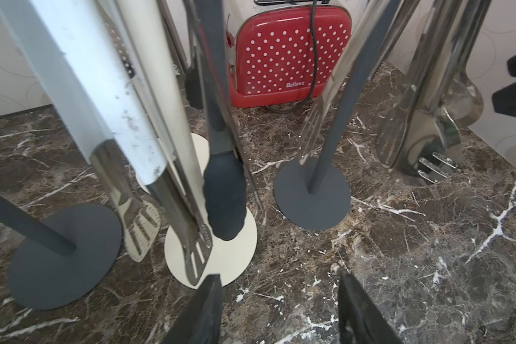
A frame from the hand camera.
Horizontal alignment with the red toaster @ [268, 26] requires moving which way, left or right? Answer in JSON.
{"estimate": "left"}
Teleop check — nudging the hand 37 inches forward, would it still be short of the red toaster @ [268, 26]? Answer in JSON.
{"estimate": false}
